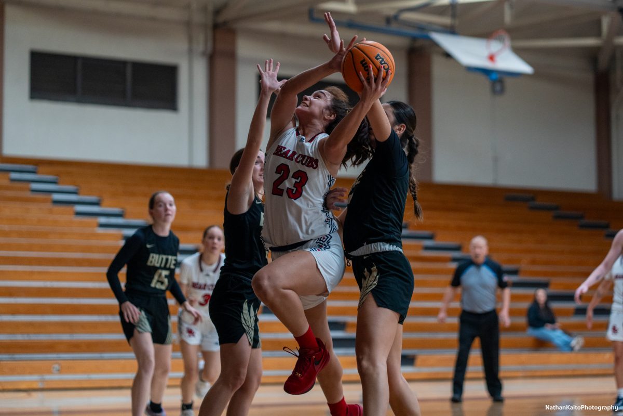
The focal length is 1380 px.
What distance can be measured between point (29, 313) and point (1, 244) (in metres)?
2.13

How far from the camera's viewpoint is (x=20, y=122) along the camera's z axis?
2440 centimetres

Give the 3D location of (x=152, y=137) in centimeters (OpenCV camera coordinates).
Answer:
(-300, -134, 2608)

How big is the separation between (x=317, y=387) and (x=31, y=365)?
3.41m

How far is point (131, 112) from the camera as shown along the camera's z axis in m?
25.7

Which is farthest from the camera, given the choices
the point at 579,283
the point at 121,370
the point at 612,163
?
the point at 612,163

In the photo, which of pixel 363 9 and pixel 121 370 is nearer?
pixel 121 370

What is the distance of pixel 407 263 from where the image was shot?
7.11 m

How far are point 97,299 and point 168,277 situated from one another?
7.06m

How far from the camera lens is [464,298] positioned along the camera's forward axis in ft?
51.9

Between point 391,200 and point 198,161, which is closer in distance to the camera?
point 391,200

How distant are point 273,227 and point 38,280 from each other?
11216mm

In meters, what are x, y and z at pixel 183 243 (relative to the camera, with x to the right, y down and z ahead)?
(-1.91, 0.53, 20.50)

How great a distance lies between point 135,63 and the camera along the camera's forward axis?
25.9 m

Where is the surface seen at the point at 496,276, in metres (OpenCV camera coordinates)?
(2.14, 0.80, 15.92)

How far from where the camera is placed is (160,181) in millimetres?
24250

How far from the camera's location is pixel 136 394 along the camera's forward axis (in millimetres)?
10049

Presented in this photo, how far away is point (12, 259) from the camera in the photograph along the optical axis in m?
18.3

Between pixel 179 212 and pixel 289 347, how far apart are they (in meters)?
4.95

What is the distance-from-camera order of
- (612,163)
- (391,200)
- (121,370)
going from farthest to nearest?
(612,163) → (121,370) → (391,200)

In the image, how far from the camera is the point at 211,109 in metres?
26.7

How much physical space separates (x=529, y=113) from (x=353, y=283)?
39.5 ft

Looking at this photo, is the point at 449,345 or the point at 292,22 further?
the point at 292,22
